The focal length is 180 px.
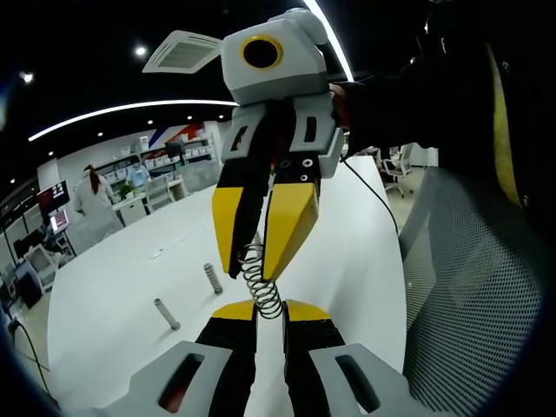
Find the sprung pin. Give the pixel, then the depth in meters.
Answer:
(213, 278), 0.274 meters

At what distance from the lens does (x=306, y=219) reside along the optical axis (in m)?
0.087

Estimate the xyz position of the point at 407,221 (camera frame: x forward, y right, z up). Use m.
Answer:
(0.326, 0.291, -0.015)

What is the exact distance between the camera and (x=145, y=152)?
409.1 cm

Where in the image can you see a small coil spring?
(261, 281)

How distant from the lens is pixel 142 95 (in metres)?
2.469

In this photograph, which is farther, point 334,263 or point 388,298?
point 334,263

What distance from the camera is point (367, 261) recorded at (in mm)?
288

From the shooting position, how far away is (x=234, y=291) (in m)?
0.281

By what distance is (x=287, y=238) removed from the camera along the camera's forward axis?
0.081 meters

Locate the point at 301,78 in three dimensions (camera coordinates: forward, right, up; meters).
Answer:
(0.102, 0.019, 0.096)

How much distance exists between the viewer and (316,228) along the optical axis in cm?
44.2

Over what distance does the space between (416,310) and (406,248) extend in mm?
147

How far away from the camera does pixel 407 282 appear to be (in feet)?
0.772

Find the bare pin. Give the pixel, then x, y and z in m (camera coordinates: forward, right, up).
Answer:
(166, 314), at (0.197, -0.149, -0.137)

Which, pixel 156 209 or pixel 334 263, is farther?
pixel 156 209

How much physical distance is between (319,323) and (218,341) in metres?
0.048

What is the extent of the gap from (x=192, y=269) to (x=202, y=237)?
0.526 feet

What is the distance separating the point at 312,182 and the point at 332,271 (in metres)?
0.242
